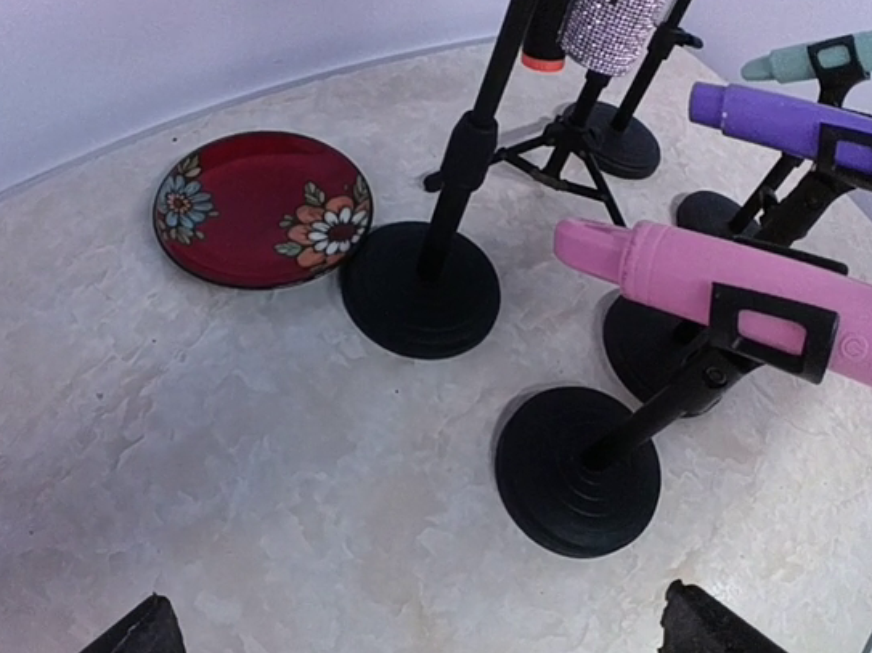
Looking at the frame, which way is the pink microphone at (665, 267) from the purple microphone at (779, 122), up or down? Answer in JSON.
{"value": "down"}
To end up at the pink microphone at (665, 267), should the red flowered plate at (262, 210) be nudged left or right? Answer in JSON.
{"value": "right"}
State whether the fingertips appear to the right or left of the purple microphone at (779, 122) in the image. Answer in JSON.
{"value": "left"}
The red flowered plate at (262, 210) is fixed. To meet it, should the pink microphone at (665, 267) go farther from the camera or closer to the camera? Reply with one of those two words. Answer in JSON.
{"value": "farther"}
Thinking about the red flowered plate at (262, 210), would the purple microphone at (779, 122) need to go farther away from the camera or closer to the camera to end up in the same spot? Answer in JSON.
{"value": "farther"}
